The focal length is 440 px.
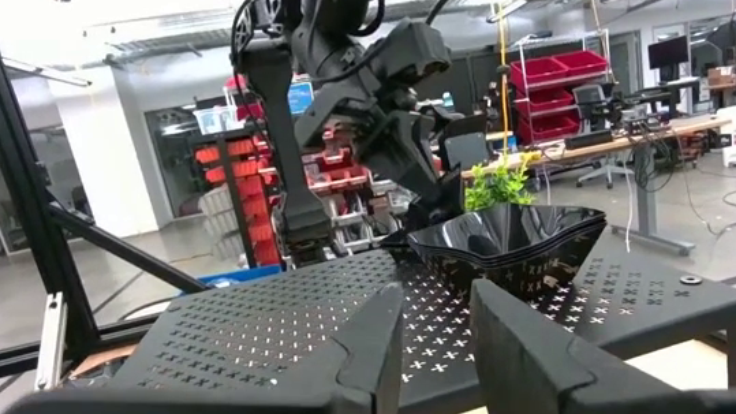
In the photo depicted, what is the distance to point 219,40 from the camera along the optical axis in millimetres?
4961

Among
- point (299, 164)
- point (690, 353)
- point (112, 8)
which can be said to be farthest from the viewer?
point (112, 8)

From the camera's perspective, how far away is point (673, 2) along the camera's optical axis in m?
4.295

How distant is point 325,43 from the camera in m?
0.397

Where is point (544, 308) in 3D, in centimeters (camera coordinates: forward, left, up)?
(22.5, -9.3, -5.3)

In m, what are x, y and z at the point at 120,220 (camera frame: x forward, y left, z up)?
(4.973, 2.718, -0.155)

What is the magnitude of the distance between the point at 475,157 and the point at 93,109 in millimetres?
4334

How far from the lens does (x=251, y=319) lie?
0.961 feet

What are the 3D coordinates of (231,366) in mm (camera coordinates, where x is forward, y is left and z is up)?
(235, 72, -85)

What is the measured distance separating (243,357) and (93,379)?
0.448 metres

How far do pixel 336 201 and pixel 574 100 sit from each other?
223.6 centimetres

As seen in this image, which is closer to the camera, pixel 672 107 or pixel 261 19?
pixel 261 19

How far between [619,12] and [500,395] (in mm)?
5463

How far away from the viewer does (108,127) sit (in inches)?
191.25

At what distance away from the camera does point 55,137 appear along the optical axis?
4796mm

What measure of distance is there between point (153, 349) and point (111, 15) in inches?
197.95

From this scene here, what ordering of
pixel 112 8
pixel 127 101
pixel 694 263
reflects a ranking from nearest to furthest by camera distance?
pixel 694 263
pixel 112 8
pixel 127 101

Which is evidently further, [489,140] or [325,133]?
[489,140]

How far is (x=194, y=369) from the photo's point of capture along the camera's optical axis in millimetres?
239

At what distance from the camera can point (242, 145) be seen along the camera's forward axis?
2.513 metres

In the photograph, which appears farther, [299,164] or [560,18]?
[560,18]

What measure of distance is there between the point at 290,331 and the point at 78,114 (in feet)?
18.144

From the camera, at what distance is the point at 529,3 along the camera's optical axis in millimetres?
4523
